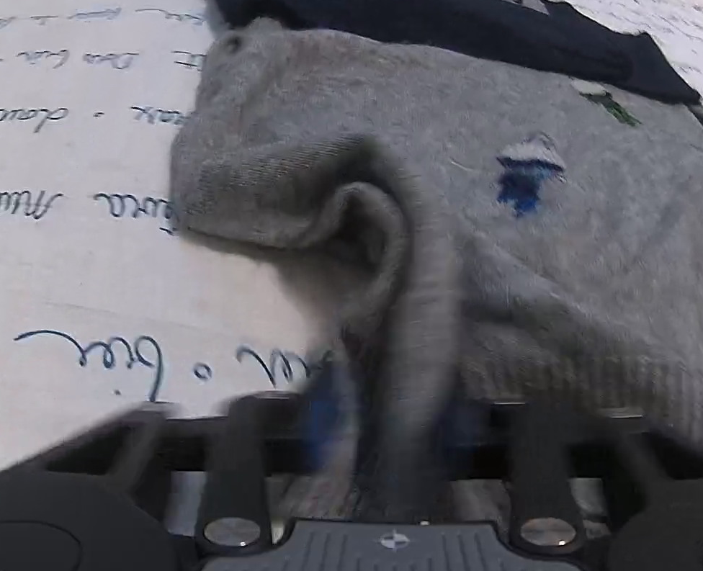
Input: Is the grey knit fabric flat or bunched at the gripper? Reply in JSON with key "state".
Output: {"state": "bunched"}
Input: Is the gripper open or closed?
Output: The gripper is closed on a piece of grey fabric.
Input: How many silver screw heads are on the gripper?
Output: There are two silver screw heads on the gripper.
Input: The grey knit sweater at column 542, row 214 is how far from the spot at column 435, row 4? Reply in plain English.
Output: The spot at column 435, row 4 and the grey knit sweater at column 542, row 214 sit about 0.210m from each other.
Input: Which lies at a shorter distance from the camera: point column 557, row 197 or point column 668, row 501? Reply in plain English.
Output: For point column 557, row 197 versus point column 668, row 501, closer to the camera is point column 668, row 501.
Input: whether the spot at column 435, row 4 is farther from the viewer than point column 392, row 538
Output: yes
